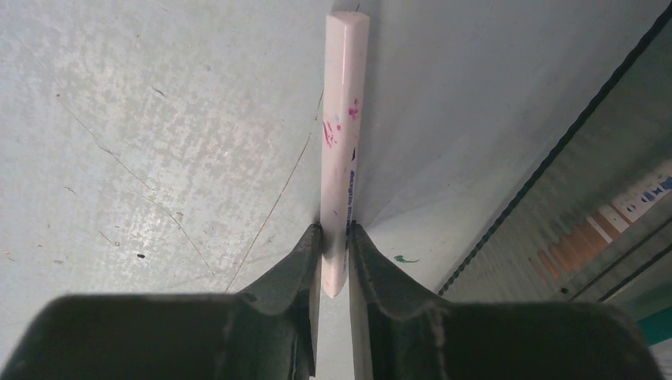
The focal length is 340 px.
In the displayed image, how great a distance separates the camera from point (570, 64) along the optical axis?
0.109 m

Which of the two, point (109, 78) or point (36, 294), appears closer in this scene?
point (109, 78)

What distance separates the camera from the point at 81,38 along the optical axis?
9.9 cm

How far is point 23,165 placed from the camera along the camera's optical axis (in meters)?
0.125

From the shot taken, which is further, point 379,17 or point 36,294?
point 36,294

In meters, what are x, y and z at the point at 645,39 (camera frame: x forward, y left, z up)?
(0.100, -0.091, 0.045)

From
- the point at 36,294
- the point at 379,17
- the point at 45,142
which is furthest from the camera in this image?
the point at 36,294

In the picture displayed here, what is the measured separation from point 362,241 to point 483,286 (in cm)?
6.3

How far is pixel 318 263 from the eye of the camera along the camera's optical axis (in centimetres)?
11.4

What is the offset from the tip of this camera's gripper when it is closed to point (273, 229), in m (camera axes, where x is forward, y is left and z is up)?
(0.001, 0.027, 0.000)

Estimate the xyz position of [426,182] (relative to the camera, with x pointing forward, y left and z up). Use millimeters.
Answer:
(137, -35, 3)

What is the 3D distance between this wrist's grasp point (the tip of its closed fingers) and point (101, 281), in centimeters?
12.1

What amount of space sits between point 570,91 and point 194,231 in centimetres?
15.5

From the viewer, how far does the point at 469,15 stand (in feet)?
0.326

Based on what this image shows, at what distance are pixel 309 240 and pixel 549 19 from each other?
0.102m

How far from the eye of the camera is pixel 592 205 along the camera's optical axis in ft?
0.335

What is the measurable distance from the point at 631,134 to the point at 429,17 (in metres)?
0.066

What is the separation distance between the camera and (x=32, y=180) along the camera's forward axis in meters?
0.130

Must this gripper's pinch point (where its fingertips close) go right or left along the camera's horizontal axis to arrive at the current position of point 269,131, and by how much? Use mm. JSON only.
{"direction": "left", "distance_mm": 23}

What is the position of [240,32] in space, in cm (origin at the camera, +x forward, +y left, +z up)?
(10.0, 2.9, 4.7)

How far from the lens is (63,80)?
107 millimetres

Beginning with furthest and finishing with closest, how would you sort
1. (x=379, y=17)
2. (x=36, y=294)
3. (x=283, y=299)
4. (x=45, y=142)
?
(x=36, y=294) > (x=45, y=142) > (x=379, y=17) > (x=283, y=299)

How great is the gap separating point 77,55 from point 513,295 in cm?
16.5

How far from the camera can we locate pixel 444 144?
12.6 cm

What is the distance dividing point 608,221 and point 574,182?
0.062ft

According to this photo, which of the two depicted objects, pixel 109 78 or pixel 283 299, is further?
pixel 109 78

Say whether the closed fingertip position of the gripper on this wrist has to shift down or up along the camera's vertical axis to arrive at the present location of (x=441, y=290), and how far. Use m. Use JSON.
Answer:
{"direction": "down", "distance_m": 0.035}
